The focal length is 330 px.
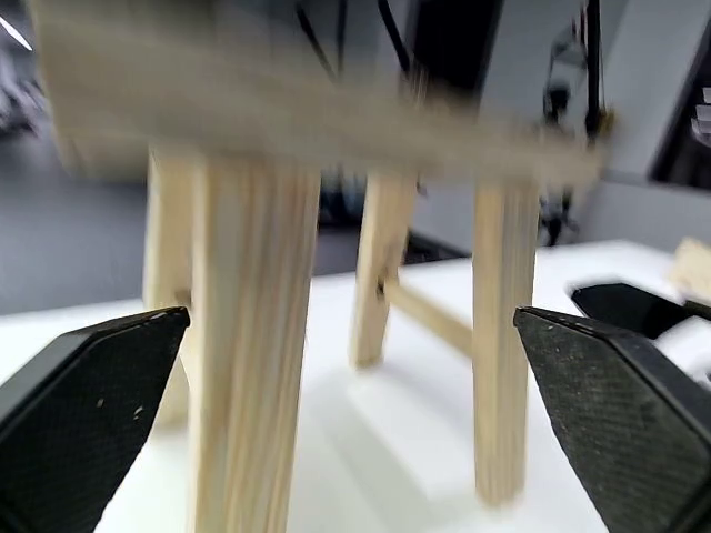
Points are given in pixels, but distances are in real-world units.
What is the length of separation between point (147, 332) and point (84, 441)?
2.5 cm

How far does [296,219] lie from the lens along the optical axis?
11.9 centimetres

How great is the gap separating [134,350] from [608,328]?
102 millimetres

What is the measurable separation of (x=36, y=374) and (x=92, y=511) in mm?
31

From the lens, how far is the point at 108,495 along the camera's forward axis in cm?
7.1

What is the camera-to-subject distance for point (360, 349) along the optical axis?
352mm

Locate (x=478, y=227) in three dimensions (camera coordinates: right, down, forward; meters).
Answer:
(0.065, -0.034, 0.179)

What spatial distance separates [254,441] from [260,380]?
2.7 centimetres

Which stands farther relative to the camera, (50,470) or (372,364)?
(372,364)

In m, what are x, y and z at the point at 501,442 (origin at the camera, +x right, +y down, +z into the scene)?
(0.086, 0.090, 0.199)

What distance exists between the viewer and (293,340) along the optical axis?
5.33 inches

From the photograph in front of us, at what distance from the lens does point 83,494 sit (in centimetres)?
6.3

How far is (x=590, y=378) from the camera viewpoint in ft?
0.22

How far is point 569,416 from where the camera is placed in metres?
0.07

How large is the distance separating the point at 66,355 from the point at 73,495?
0.03 meters

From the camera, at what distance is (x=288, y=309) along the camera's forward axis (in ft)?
0.42

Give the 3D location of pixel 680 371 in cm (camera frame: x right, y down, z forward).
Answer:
(5.5, 1.4, 5.7)

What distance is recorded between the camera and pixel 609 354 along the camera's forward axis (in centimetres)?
6.3

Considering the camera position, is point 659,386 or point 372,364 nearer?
point 659,386
